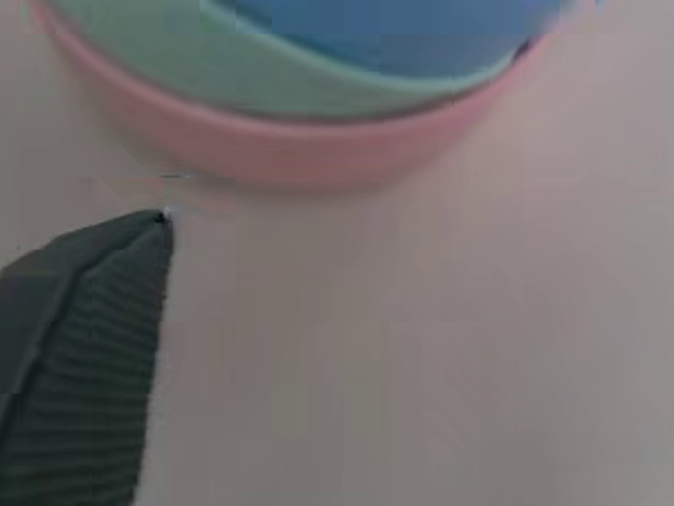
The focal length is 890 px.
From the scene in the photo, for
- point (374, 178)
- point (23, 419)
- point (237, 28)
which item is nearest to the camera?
point (23, 419)

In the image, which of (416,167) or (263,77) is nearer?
(263,77)

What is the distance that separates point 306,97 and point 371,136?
0.021m

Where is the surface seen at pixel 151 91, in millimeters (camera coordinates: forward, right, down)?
(185, -39, -34)

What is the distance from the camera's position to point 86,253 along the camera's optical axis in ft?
0.270

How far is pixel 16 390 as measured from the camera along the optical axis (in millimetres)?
65

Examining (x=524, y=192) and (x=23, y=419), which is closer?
(x=23, y=419)

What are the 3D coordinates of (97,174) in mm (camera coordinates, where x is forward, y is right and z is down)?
(228, -61, -20)

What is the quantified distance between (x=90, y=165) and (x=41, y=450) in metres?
0.171

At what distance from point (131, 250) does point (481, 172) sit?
175 millimetres

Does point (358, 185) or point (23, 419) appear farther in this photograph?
point (358, 185)

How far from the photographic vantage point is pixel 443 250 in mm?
233

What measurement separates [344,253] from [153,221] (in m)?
0.132

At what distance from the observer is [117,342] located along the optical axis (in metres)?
0.083

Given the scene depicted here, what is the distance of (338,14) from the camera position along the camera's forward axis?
0.159 meters

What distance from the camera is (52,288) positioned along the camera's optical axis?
75mm

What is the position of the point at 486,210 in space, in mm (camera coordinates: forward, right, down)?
(242, 41, -12)

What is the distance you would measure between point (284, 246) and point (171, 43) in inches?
2.77

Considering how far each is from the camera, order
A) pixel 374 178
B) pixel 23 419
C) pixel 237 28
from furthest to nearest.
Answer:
pixel 374 178
pixel 237 28
pixel 23 419

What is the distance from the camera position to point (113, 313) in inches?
3.21

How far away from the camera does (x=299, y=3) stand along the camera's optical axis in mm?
158

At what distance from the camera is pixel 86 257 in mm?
80
